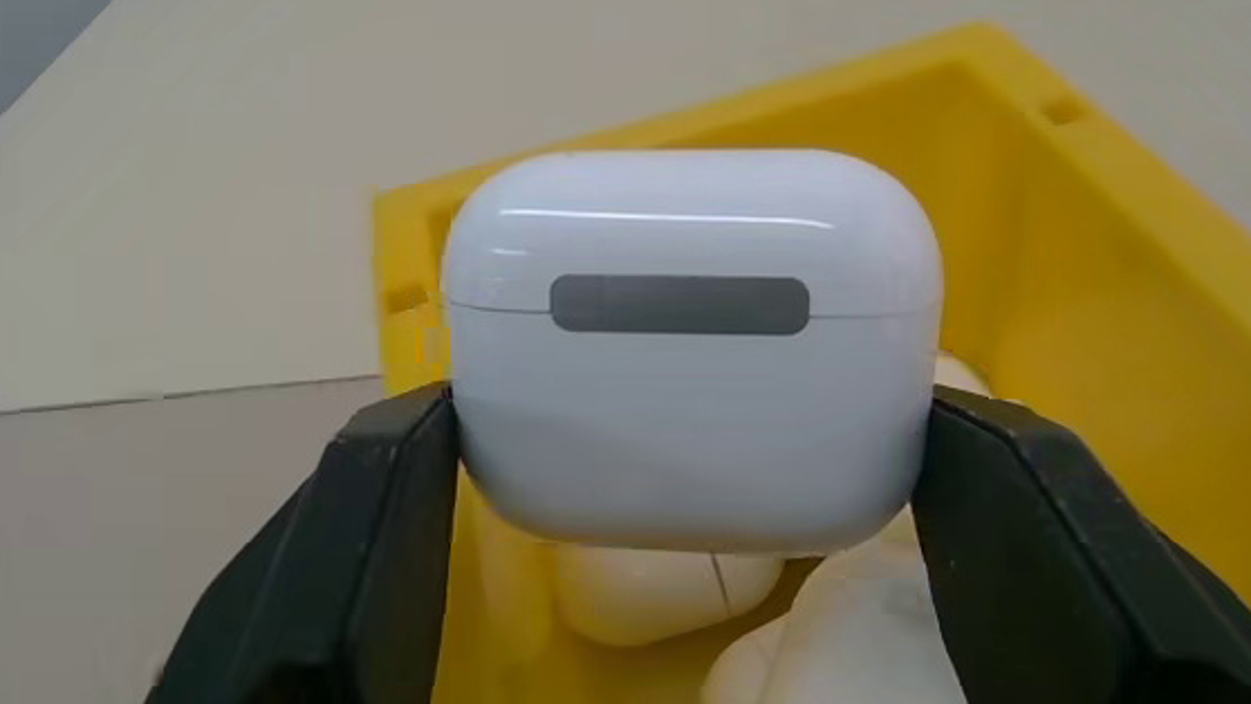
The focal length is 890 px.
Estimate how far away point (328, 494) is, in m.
0.073
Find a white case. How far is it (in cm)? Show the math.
Pixel: (687, 344)
Endpoints: (451, 353), (938, 353)
Apparent size = 938 - 451 = 487 px
Actual size ≈ 4.9 cm
Distance = focal length · actual size / apparent size = 890 · 4.9 / 487 = 9.0 cm
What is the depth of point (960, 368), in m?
0.159
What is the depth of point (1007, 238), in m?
0.148
